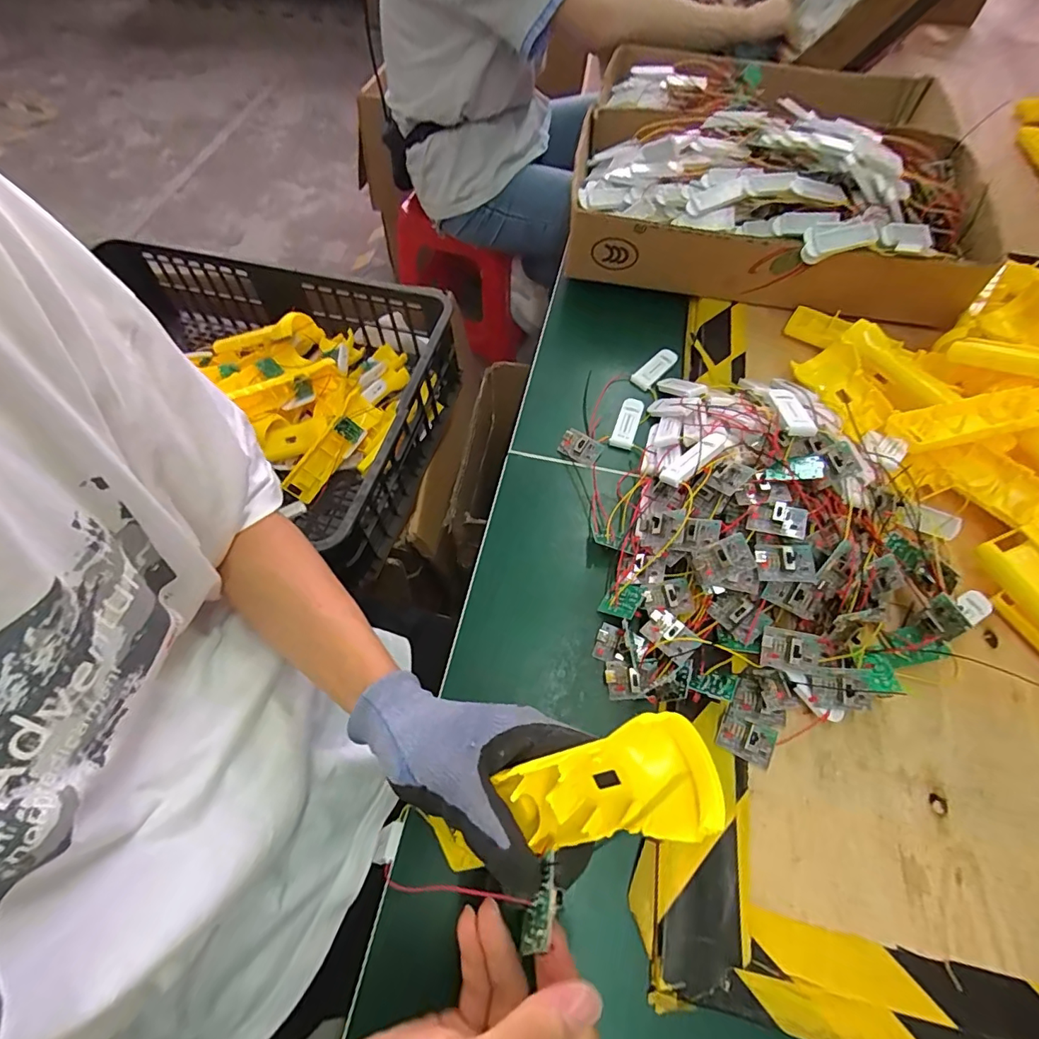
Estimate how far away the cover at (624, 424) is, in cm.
46.3
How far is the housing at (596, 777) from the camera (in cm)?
23.4
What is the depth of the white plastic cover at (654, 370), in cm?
49.8
